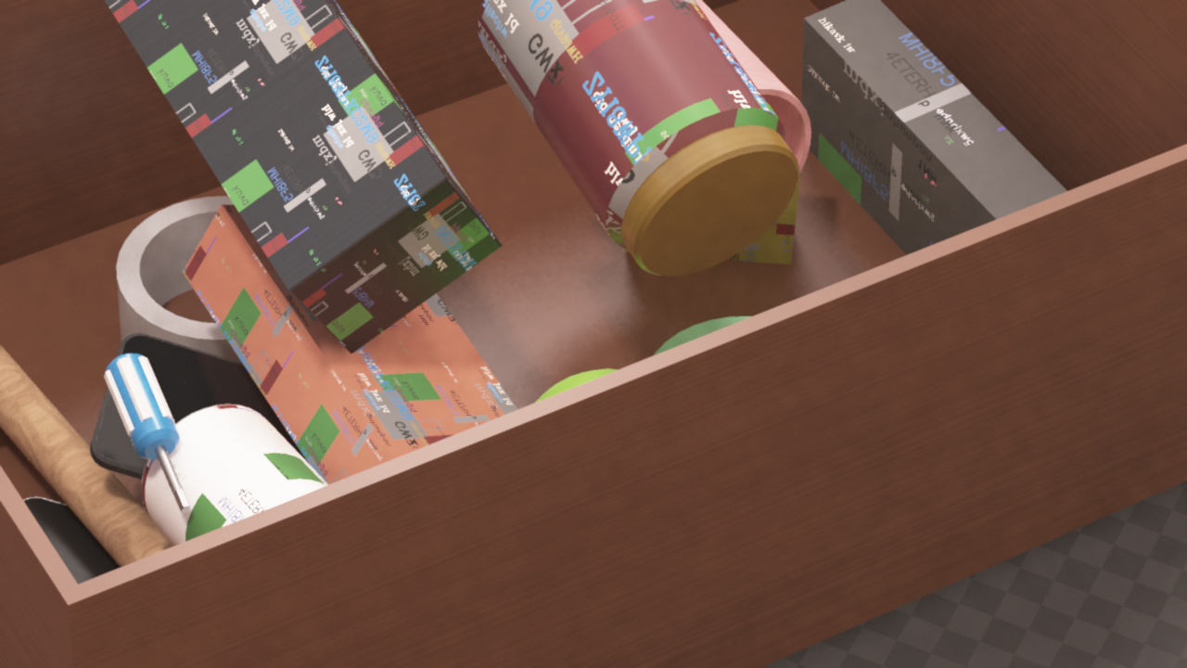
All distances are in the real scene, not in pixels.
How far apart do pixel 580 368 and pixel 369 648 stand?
31.9cm

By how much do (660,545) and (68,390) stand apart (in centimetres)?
34.7

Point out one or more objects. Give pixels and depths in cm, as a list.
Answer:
- jar (648, 122): 159.8 cm

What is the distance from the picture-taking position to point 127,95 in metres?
1.824

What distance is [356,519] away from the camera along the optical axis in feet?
4.829

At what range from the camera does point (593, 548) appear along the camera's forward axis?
5.142 ft

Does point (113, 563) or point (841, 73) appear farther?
point (841, 73)

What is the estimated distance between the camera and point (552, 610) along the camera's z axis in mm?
1580

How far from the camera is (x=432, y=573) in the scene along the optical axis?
1.520 meters

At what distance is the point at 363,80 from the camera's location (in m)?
1.624

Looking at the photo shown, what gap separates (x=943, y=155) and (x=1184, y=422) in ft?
0.572

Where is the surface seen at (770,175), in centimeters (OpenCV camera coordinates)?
(7.5, -6.7, 161.8)

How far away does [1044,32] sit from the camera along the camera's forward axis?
5.979 feet

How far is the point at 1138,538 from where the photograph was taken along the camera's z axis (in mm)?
1757

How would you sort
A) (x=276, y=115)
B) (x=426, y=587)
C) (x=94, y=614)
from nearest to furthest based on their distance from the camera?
1. (x=94, y=614)
2. (x=426, y=587)
3. (x=276, y=115)

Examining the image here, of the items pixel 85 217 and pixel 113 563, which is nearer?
pixel 113 563

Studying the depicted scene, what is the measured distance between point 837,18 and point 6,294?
16.83 inches

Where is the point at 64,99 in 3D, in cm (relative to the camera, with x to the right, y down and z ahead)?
(-25.0, -11.1, 180.5)
